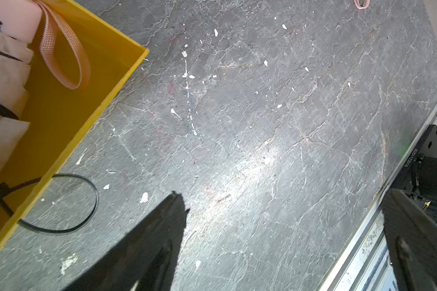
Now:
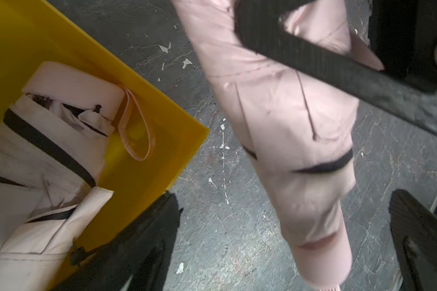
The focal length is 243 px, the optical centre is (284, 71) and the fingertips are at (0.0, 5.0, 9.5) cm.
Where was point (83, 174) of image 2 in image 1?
out of view
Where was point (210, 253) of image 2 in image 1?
[178, 182]
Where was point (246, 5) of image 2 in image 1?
out of view
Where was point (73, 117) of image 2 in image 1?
out of view
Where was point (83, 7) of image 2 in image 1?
out of view
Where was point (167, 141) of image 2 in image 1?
[111, 68]
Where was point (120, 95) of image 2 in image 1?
[35, 11]
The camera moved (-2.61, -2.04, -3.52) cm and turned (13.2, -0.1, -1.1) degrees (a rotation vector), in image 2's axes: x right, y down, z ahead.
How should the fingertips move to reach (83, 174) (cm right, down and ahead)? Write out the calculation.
In image 1: out of view, so can't triangulate
Estimated depth ~ 15.5 cm
Right of the camera ~ -12.9 cm
Down from the camera ~ 6.2 cm
Offset = (right, down, depth) - fingertips = (-12.9, 6.2, 15.5) - (0.0, 5.0, 9.5) = (-12.9, 1.2, 6.0) cm
Between the fingers? no
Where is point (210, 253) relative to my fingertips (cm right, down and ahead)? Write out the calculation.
In image 1: (178, 182)
Lens distortion: small
Corrected for the turn = (178, 182) rotated by (-13.2, 0.1, 1.1) degrees = (160, 256)
Shift in x = 160 - 210 = -50 px
Pixels from centre = 160 - 284 = -124 px
Depth = (focal length * move right - pixels from centre * move ahead) / shift = (243 * (-2.61) - (-124) * (-3.52)) / (-50) = (-634.23 - 436.48) / (-50) = -1070.71 / (-50) = 21.4 cm
Right of the camera ~ -6.5 cm
Down from the camera ~ 15.1 cm
Offset = (right, down, depth) - fingertips = (-6.5, 15.1, 21.4) - (0.0, 5.0, 9.5) = (-6.5, 10.1, 11.9) cm
Between the fingers? no
